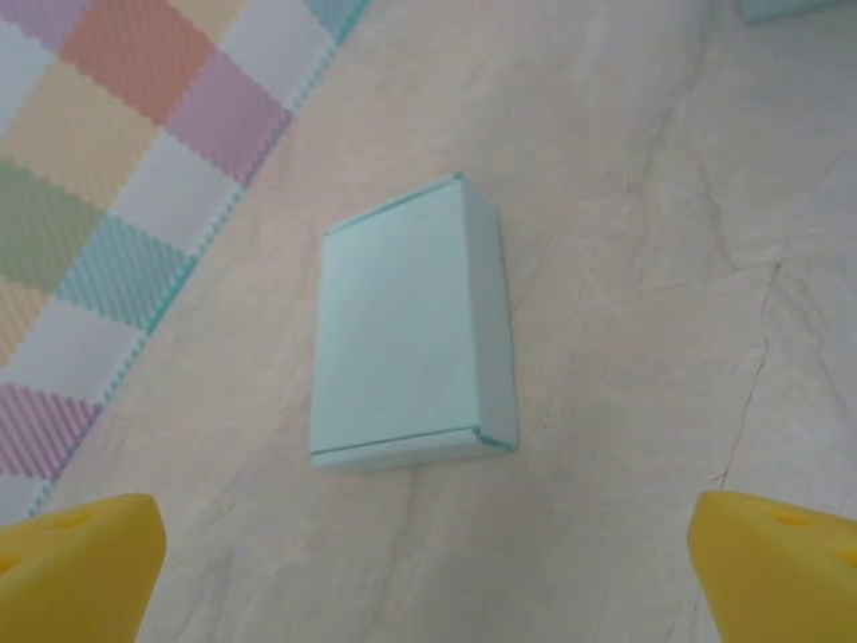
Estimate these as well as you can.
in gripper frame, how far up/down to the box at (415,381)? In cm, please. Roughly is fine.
7 down

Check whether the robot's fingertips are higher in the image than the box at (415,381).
no

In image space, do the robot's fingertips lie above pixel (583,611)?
yes

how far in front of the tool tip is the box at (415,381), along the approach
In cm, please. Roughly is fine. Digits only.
16

